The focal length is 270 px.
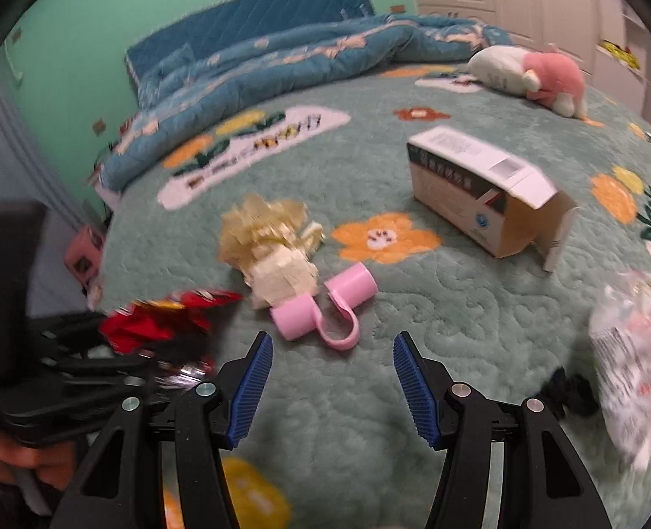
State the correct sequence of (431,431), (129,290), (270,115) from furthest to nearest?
(270,115) → (129,290) → (431,431)

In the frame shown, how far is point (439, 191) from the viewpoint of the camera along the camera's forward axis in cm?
19.4

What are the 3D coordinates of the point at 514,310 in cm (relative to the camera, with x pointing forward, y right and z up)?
(14.5, 12.7, -3.0)

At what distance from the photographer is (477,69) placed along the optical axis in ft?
1.280

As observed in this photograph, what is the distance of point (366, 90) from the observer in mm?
474

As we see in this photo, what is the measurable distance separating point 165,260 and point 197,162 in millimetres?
240

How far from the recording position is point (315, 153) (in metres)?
0.326

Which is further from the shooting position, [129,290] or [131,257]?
[131,257]

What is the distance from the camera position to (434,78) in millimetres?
480

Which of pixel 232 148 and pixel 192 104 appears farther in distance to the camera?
pixel 192 104

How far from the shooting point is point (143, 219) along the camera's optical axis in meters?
0.345

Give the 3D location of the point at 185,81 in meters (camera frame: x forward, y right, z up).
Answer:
(0.737, -0.535, 0.699)

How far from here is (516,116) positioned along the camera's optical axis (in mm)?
305

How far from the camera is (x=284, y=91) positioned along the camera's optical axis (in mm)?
545

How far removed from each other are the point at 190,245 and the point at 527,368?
31.4cm

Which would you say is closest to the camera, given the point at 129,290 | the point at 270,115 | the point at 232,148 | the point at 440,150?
the point at 440,150

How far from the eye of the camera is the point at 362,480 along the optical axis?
0.355 feet

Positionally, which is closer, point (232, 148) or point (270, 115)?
point (232, 148)

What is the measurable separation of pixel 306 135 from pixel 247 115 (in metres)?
0.237

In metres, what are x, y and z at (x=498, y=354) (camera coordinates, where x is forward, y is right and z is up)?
(0.134, 0.107, -0.055)

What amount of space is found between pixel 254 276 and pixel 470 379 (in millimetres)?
155

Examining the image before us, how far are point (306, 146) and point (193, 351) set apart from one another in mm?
299

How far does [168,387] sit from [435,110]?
0.473 meters
